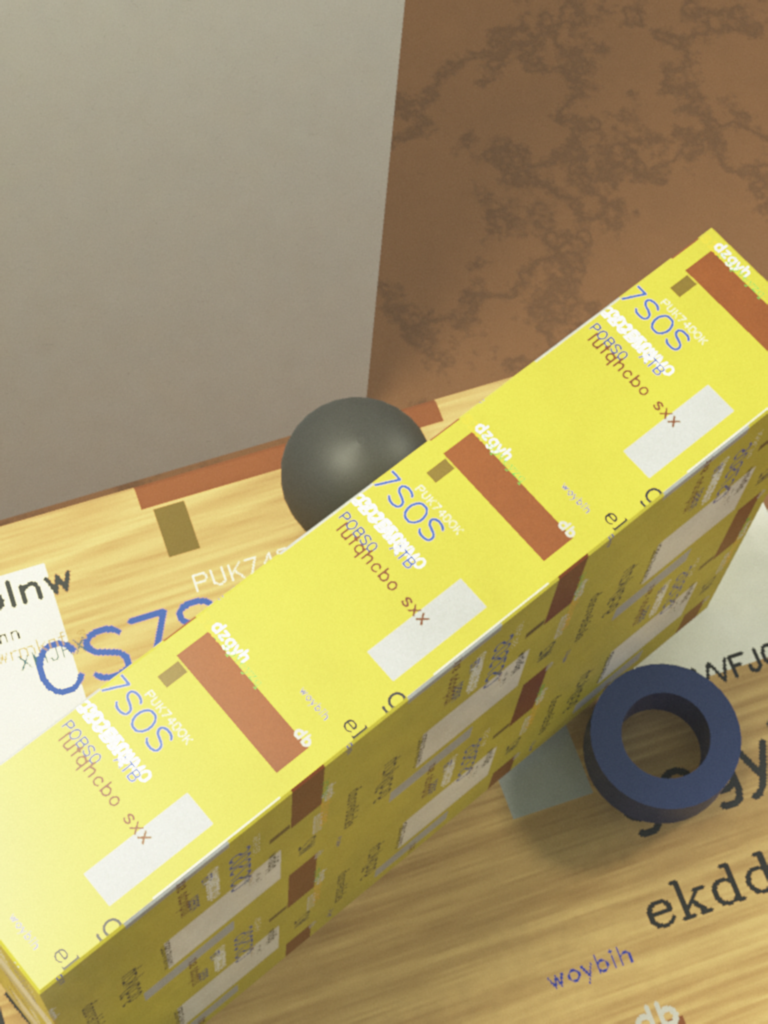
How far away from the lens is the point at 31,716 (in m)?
0.750

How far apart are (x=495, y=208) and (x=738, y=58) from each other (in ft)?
0.846

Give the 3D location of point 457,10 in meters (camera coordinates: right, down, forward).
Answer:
(0.062, -0.420, 1.744)

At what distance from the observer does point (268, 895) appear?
61.6 cm

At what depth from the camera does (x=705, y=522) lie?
2.127 feet

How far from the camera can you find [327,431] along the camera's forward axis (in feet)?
2.435

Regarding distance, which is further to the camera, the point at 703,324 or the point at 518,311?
the point at 518,311

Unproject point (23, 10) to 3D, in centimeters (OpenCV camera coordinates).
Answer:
(-17.8, -24.8, 103.0)

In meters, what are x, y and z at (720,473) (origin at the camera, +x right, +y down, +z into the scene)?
(0.098, -0.011, 0.607)

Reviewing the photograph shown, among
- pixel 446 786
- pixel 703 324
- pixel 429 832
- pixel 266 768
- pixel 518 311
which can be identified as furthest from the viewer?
pixel 518 311

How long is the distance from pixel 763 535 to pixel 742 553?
0.012 m

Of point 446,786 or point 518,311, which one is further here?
point 518,311

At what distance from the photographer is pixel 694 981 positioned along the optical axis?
0.723m

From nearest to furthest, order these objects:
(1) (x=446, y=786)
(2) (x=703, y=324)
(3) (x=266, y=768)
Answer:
(3) (x=266, y=768), (2) (x=703, y=324), (1) (x=446, y=786)

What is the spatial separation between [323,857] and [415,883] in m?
0.109

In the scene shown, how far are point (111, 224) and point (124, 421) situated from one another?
25.6 cm

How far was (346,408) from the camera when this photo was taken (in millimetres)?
748

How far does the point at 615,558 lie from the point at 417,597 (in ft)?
0.223

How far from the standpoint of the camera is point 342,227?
1.325 metres

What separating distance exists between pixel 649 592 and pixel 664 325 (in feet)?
0.361

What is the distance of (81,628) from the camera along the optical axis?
764 mm

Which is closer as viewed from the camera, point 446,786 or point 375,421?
point 446,786

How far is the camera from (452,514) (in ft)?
1.869
